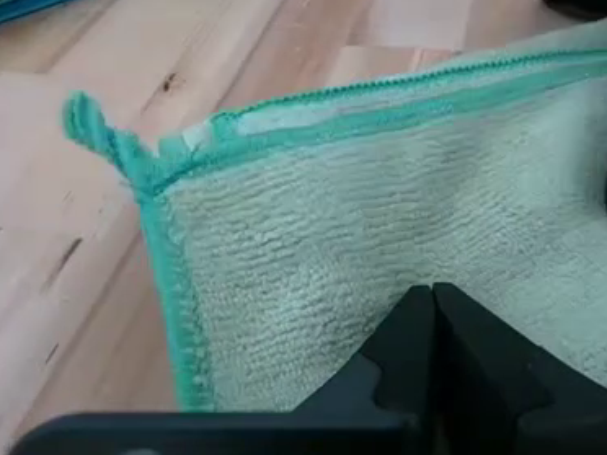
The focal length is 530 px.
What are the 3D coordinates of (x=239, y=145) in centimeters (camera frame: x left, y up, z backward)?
(1.7, 2.2, -14.7)

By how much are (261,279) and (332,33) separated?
118 mm

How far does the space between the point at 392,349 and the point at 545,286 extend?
0.055 metres

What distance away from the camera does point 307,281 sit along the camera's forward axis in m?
0.123

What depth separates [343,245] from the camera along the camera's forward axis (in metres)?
0.127

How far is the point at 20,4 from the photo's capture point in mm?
246

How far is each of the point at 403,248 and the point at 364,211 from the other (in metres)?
0.014

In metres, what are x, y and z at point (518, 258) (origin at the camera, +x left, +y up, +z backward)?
(-0.049, -0.007, -0.116)

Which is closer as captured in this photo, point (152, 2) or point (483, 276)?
point (483, 276)

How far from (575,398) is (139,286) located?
11.1 centimetres

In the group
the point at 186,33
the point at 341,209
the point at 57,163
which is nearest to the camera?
the point at 341,209

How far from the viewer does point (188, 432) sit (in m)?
0.036

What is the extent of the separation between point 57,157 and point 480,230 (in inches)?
5.35

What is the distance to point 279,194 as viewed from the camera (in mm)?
136

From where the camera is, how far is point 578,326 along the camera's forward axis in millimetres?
103

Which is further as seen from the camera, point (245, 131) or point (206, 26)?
point (206, 26)

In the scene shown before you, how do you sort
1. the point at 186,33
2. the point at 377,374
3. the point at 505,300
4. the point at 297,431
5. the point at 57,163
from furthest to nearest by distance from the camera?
the point at 186,33
the point at 57,163
the point at 505,300
the point at 377,374
the point at 297,431

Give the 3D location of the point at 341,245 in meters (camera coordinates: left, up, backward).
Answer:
(-0.009, -0.004, -0.127)

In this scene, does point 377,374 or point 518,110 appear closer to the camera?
point 377,374

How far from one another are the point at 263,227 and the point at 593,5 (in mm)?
150

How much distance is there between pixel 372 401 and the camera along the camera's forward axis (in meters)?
0.060

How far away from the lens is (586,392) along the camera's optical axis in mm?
58

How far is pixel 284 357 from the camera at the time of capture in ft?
0.374
